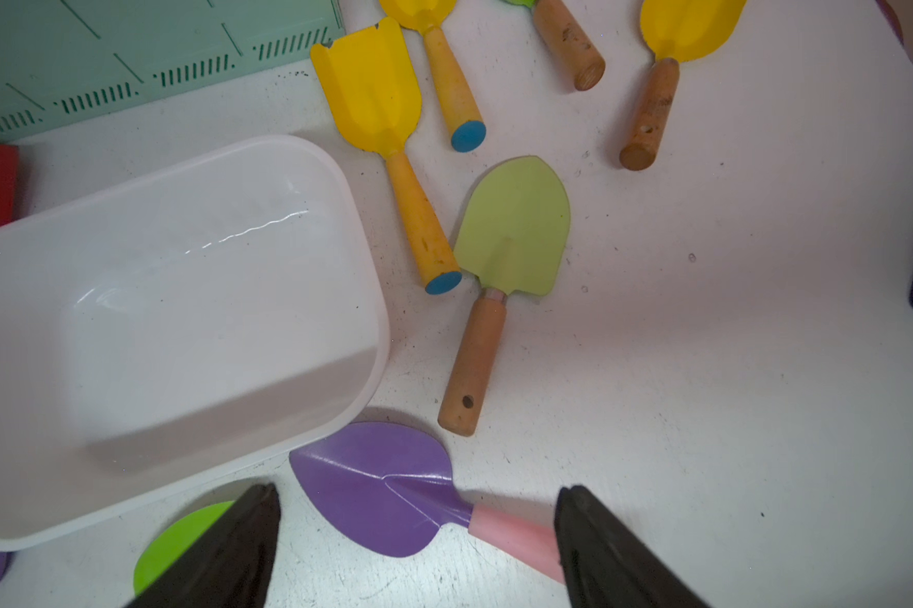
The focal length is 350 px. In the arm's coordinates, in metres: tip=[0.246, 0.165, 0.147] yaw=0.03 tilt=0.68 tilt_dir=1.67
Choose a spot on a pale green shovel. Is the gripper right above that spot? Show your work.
Pale green shovel: at (514, 230)
Where the gripper would land: (438, 439)
Error right in the picture ≈ 0.056 m
Error up in the picture ≈ 0.135 m
Picture right, in the arm's axes = (cos(yaw), sin(yaw)) = (cos(0.03), sin(0.03)) = (1.000, 0.030)
Picture up, in the arm's axes = (-sin(yaw), cos(yaw)) = (-0.030, 1.000)
Move = error right * picture right + error up * picture up = 0.056 * (1.000, 0.030) + 0.135 * (-0.030, 1.000) = (0.052, 0.137) m
New position = tip + move = (0.246, 0.165) + (0.052, 0.137) = (0.298, 0.302) m
Distance to move = sqrt(0.052^2 + 0.137^2) = 0.147 m
Lined up (within 0.02 m)? 0.147 >= 0.02, so no
